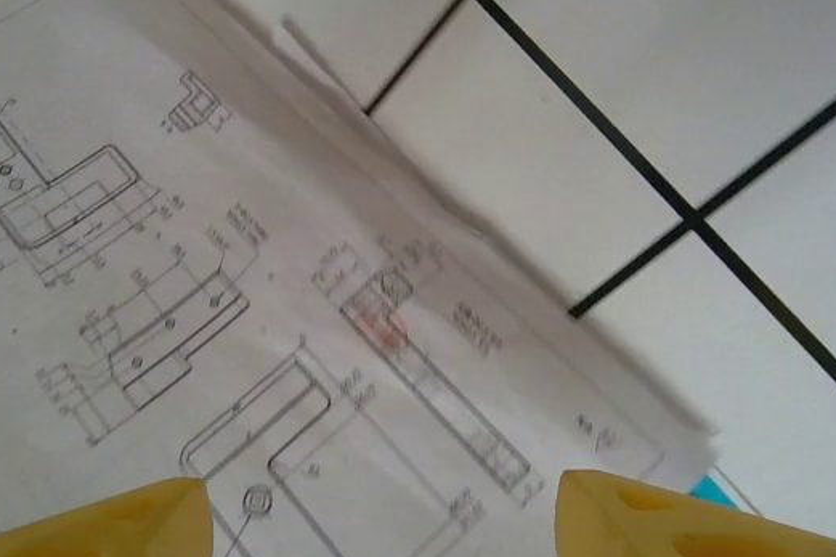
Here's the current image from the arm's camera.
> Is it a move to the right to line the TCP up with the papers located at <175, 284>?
no
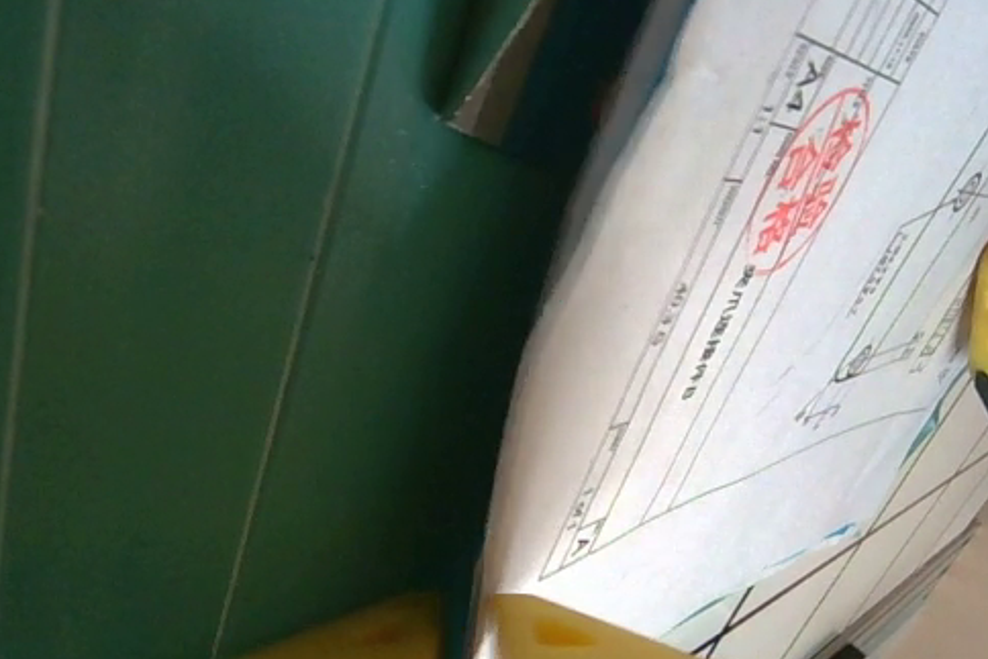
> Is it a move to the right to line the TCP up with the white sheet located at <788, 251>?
yes
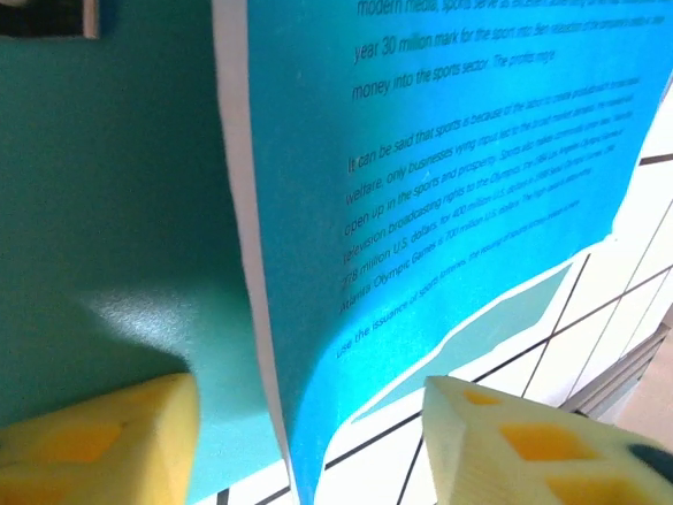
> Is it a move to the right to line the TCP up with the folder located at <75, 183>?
no
